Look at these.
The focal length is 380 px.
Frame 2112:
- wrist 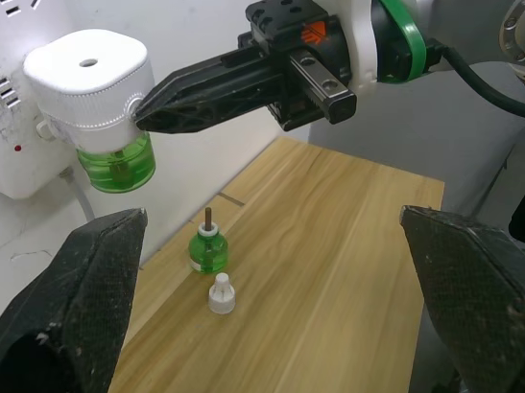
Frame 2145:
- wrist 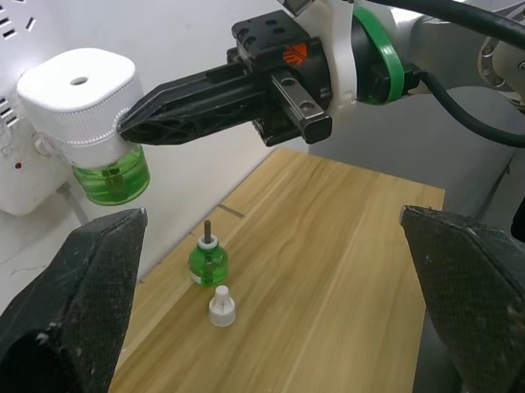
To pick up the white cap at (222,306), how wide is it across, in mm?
27 millimetres.
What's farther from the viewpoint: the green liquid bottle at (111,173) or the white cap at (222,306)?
The white cap.
